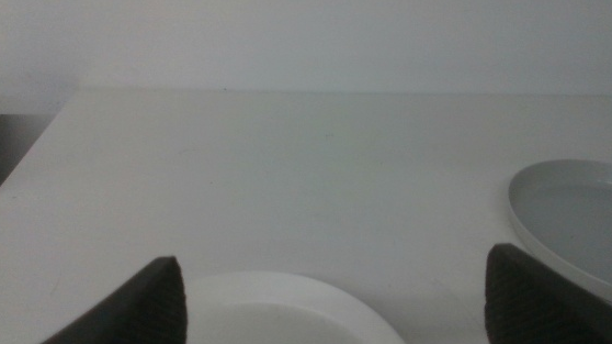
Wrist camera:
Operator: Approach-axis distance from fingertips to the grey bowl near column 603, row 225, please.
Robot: 260 millimetres ahead.
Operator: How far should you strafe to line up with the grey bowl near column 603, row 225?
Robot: Should be 228 millimetres to the right.
